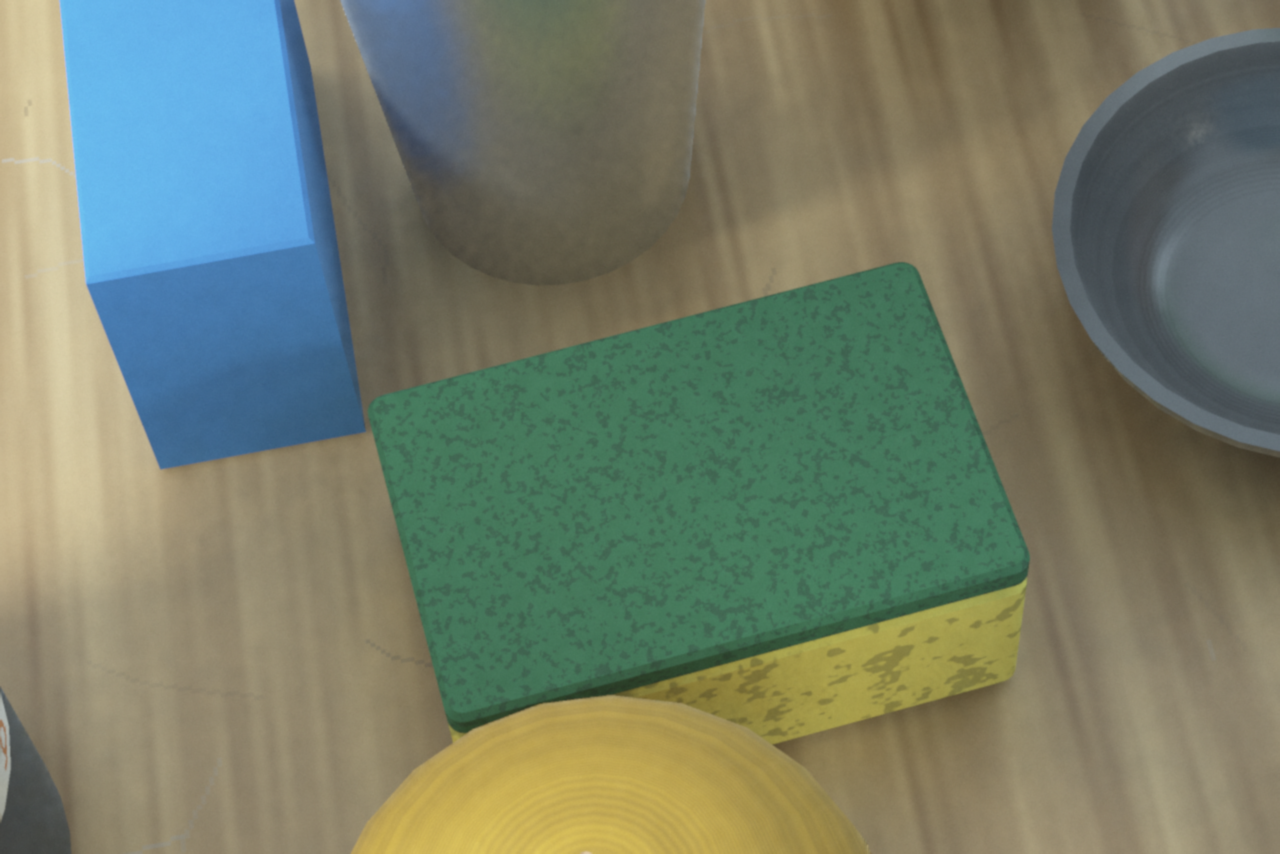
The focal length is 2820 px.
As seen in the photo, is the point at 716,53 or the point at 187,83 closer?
the point at 187,83

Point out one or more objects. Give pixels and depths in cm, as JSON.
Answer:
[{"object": "box", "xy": [210, 223], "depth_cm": 43.8}]

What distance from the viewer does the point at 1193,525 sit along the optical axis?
0.468 metres

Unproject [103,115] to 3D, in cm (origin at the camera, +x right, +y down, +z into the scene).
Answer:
(-8.6, -5.0, 45.0)

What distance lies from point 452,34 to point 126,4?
65 millimetres

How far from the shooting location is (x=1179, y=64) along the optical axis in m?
0.488

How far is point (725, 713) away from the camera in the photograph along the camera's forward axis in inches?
17.12

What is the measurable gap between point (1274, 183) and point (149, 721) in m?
0.215

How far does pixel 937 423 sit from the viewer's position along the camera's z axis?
0.434m

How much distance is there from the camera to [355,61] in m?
0.528

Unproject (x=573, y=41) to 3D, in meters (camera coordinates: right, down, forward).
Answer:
(-0.010, -0.059, 0.432)

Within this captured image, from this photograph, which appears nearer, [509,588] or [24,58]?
[509,588]

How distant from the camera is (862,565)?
16.62 inches

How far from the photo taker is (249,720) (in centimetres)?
45.9

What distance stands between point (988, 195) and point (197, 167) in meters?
0.145

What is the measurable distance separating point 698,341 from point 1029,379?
2.76 inches

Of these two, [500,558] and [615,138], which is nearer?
[500,558]

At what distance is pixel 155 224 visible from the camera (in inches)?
17.27
